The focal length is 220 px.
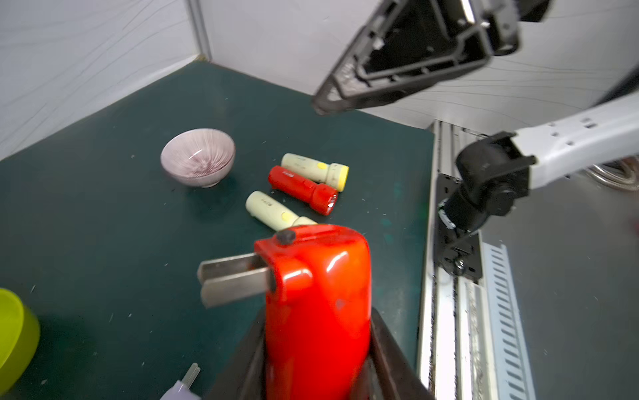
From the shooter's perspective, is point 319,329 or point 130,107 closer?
point 319,329

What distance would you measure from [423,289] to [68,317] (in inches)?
17.79

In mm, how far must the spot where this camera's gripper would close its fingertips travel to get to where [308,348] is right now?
31

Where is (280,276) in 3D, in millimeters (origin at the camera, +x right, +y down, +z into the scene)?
(-10, 21, 61)

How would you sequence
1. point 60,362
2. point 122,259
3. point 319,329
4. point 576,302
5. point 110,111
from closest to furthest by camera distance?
point 319,329 → point 60,362 → point 122,259 → point 576,302 → point 110,111

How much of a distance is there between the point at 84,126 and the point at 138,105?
4.25 inches

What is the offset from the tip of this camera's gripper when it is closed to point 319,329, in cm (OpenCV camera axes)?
(0.1, -1.4, -3.1)

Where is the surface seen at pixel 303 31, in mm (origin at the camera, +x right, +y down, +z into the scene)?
(-33, -393, 582)

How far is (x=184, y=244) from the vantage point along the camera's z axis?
1.078 ft

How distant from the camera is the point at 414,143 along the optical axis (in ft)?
1.75

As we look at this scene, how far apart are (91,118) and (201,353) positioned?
20.47 inches

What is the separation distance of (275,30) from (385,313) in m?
0.67

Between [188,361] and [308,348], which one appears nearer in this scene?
[308,348]

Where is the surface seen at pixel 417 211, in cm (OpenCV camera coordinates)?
(18.6, 3.1, 41.0)

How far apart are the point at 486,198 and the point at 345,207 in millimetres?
203

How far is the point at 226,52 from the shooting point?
711mm

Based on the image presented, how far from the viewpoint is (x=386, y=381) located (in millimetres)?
64

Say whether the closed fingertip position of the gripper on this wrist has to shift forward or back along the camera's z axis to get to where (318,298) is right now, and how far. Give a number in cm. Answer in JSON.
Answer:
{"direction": "back", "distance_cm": 3.1}

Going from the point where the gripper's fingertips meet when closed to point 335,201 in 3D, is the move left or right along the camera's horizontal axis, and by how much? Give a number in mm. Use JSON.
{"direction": "right", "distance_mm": 32}

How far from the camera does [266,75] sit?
2.320 ft

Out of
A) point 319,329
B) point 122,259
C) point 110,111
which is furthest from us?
point 110,111

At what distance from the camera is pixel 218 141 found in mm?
408

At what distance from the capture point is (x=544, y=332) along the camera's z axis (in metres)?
0.30

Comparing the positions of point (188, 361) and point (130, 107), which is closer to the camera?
point (188, 361)

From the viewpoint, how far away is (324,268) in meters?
0.07

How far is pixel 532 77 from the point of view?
18.63 inches

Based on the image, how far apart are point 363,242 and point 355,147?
1.470 feet
